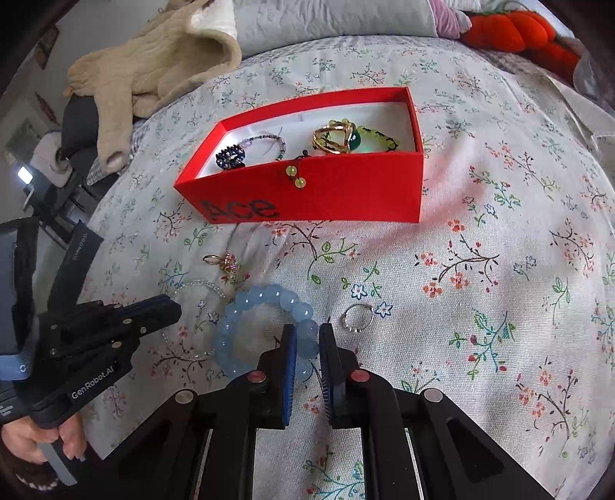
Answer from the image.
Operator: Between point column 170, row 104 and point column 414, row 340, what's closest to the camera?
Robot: Point column 414, row 340
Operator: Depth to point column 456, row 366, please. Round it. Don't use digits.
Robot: Ten centimetres
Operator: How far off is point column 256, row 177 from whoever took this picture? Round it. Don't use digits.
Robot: Thirteen centimetres
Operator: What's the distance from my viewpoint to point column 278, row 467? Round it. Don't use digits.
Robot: Nine centimetres
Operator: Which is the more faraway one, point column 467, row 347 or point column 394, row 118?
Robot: Point column 394, row 118
